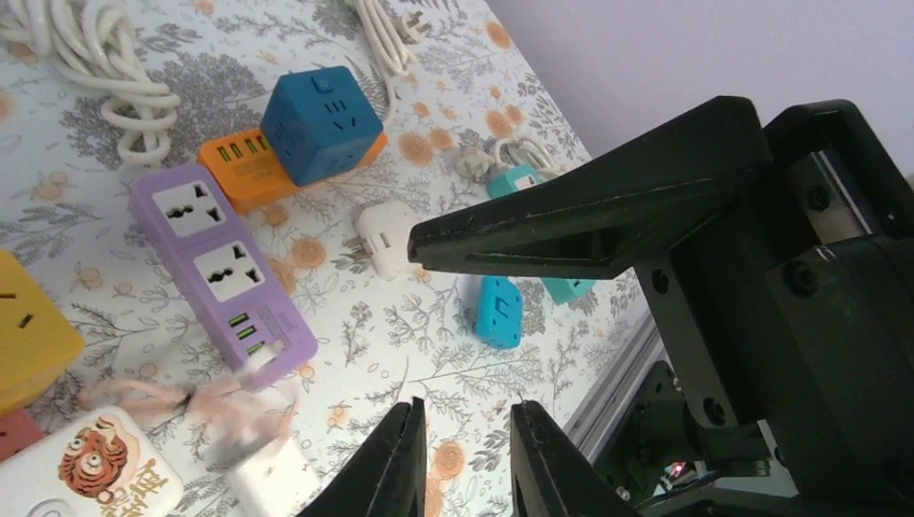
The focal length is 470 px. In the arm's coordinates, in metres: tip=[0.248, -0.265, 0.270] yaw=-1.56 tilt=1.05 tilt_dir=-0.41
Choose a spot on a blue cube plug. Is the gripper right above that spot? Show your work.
Blue cube plug: pixel (321, 126)
Where the gripper would land: (225, 475)
Gap right in the picture ~ 0.000 m
Gap up in the picture ~ 0.214 m
Picture right, in the arm's axes = (cos(yaw), sin(yaw)) = (cos(-1.56), sin(-1.56)) = (0.011, -1.000)
Picture up, in the arm's axes = (-sin(yaw), cos(yaw)) = (1.000, 0.011)
Move = gap right * picture right + gap up * picture up = 0.000 * (0.011, -1.000) + 0.214 * (1.000, 0.011) = (0.214, 0.002) m
New position = tip + move = (0.248, -0.265) + (0.214, 0.002) = (0.462, -0.263) m
Distance to move = sqrt(0.214**2 + 0.002**2) = 0.214 m
Lined up (within 0.02 m)? 0.214 >= 0.02, so no
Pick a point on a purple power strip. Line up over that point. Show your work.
Purple power strip: pixel (195, 231)
Where the gripper would land: (225, 475)
Gap right in the picture ~ -0.054 m
Gap up in the picture ~ 0.144 m
Picture right, in the arm's axes = (cos(yaw), sin(yaw)) = (cos(-1.56), sin(-1.56)) = (0.011, -1.000)
Picture up, in the arm's axes = (-sin(yaw), cos(yaw)) = (1.000, 0.011)
Move = gap right * picture right + gap up * picture up = -0.054 * (0.011, -1.000) + 0.144 * (1.000, 0.011) = (0.143, 0.056) m
New position = tip + move = (0.248, -0.265) + (0.143, 0.056) = (0.391, -0.209) m
Distance to move = sqrt(0.143**2 + 0.056**2) = 0.154 m
Lined up before the move (within 0.02 m)? 0.154 >= 0.02, so no
